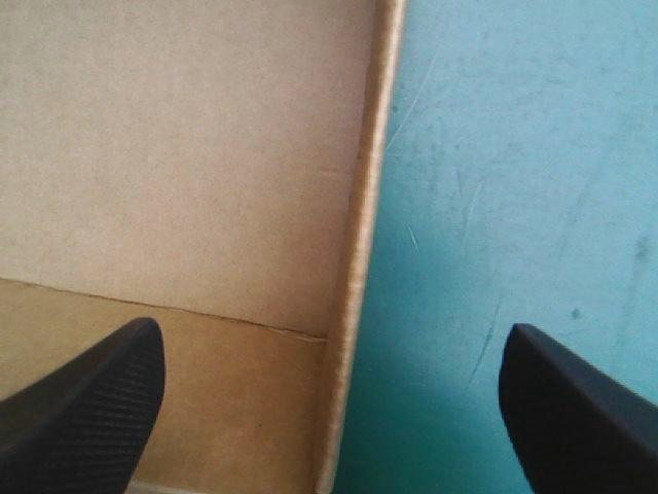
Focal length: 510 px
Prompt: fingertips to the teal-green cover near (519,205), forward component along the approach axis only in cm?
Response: 10.1cm

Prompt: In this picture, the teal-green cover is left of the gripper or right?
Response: Right

